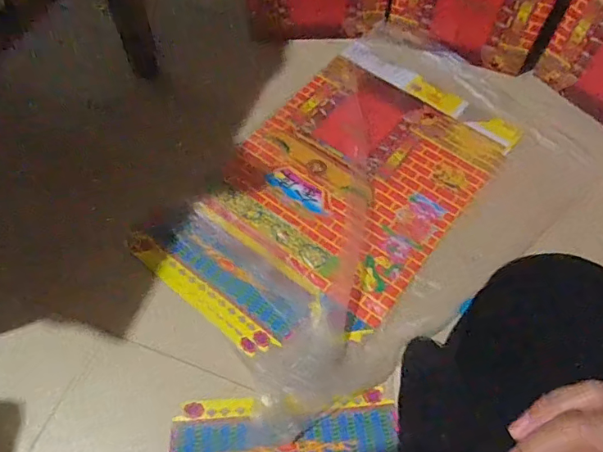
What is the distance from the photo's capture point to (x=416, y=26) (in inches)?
43.62

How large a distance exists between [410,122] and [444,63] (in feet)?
0.686

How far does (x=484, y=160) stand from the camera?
999 millimetres

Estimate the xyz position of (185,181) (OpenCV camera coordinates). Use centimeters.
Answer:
(-22.5, -8.7, 94.0)

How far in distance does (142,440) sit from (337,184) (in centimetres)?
55.8

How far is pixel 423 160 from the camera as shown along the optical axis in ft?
3.252

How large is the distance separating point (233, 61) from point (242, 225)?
1.364ft

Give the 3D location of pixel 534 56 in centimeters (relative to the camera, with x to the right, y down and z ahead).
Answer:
(52.0, -38.0, 106.8)

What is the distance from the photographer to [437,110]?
3.457 feet

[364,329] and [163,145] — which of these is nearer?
[364,329]

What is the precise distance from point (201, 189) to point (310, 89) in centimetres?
35.0

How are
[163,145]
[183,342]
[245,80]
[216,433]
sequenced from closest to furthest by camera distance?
[216,433]
[183,342]
[163,145]
[245,80]

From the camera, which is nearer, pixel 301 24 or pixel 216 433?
pixel 216 433

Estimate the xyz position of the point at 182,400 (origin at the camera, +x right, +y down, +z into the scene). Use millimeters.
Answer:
(-188, 274, 765)

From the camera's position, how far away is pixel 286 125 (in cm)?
102.9

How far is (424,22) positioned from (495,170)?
0.384 meters

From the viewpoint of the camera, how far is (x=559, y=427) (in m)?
0.215

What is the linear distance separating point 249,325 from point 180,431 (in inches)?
7.49

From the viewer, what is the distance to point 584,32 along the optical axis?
97.1cm

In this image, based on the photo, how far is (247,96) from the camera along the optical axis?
3.684 ft

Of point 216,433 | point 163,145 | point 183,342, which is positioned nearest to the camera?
point 216,433

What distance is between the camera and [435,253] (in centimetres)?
88.6

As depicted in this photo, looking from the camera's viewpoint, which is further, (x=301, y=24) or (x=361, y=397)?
(x=301, y=24)
